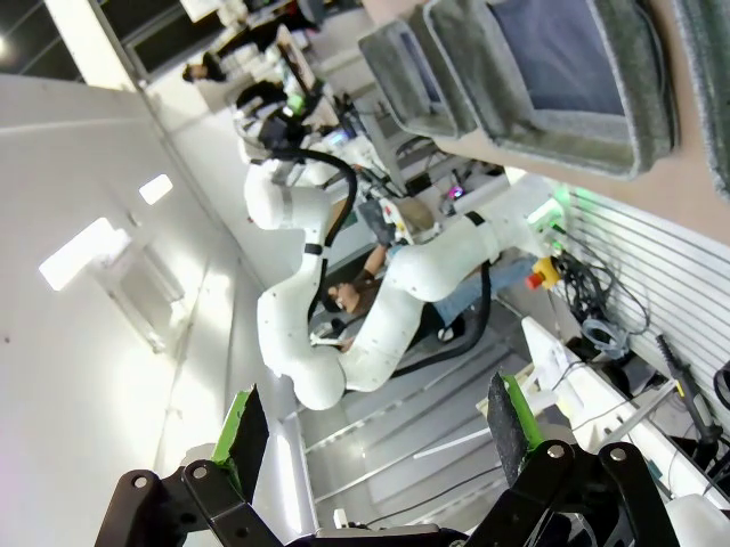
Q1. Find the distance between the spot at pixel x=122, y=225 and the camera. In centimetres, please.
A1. about 299.1 centimetres

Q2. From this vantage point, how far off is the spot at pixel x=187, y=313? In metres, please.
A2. about 3.372 metres

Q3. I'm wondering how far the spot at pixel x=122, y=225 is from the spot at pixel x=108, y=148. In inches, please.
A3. about 39.0 inches

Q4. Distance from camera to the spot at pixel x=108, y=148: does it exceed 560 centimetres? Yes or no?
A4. no

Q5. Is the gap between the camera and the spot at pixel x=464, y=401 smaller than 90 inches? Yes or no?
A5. no

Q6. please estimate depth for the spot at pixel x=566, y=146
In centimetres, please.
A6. about 43.7 centimetres

